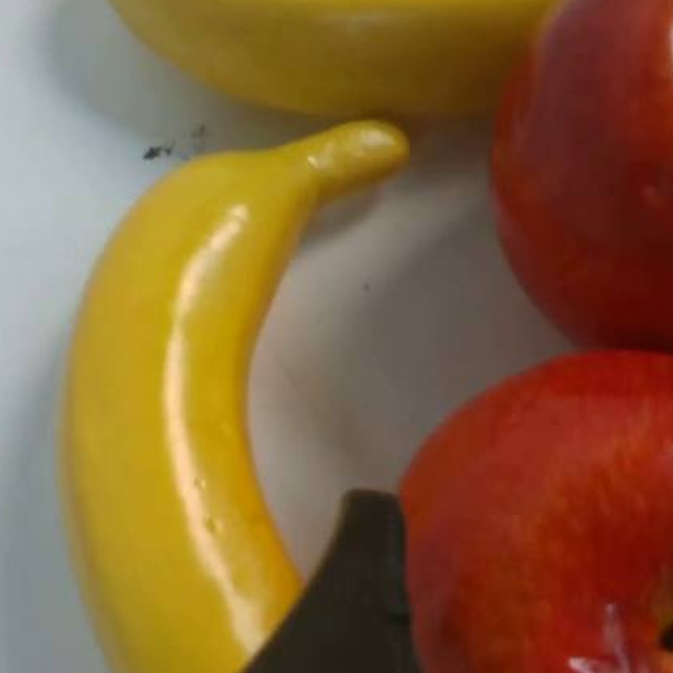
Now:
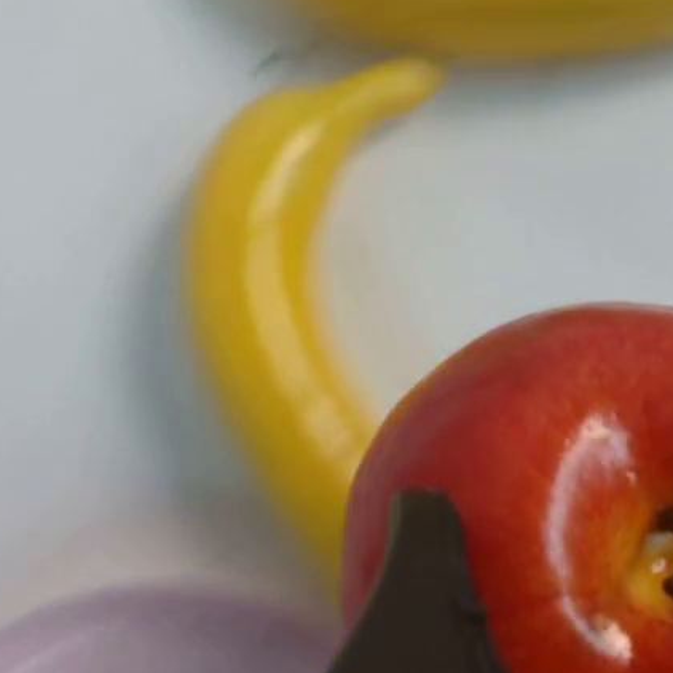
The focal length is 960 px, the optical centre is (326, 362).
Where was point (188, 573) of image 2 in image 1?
out of view
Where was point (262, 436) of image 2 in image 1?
[150, 663]
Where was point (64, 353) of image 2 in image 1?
out of view
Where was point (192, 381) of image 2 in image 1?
[54, 599]
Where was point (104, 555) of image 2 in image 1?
out of view
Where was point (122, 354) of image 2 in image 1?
out of view
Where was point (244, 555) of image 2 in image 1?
out of view
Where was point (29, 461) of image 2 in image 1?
out of view
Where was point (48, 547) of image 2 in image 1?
out of view
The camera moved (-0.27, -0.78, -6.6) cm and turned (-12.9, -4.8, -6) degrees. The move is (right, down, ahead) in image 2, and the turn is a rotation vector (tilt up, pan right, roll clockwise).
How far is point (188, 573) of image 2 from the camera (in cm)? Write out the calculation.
Match in image 1: out of view, so can't triangulate
Depth ≈ 26.7 cm
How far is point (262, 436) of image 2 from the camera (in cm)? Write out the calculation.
Match in image 1: (150, 663)
Lens distortion: small
Corrected for the turn = (150, 663) rotated by (12.9, 4.8, 6) degrees = (220, 421)
Disparity in x = 220 − 262 = -42 px
Pixels from centre = 220 − 326 = -106 px
Depth = (focal length × move right − pixels from centre × move ahead) / disparity = (960 × (-0.27) − (-106) × (-6.6)) / (-42) = (-259.2 − 699.6) / (-42) = -958.8 / (-42) = 22.8 cm
